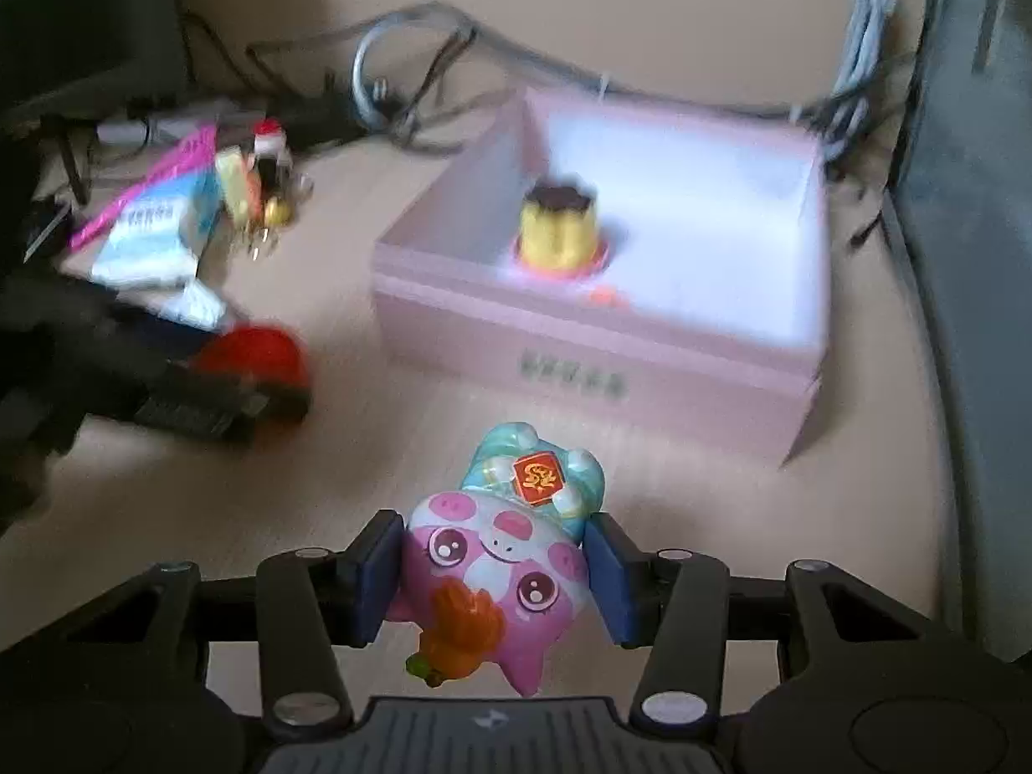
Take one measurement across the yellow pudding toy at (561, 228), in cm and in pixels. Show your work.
Physical size ≈ 4.2 cm
Endpoints: (519, 223), (600, 233)
Apparent size = √((600 − 519)² + (233 − 223)²) = 82 px
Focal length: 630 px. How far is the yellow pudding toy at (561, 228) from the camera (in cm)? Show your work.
Depth = focal length × physical size ÷ apparent size = 630 × 4.2 ÷ 82 = 32.3 cm
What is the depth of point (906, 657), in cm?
6.0
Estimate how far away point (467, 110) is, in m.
0.44
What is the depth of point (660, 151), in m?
0.34
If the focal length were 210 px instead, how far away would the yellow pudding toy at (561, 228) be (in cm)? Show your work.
Depth = focal length × physical size ÷ apparent size = 210 × 4.2 ÷ 82 = 10.8 cm
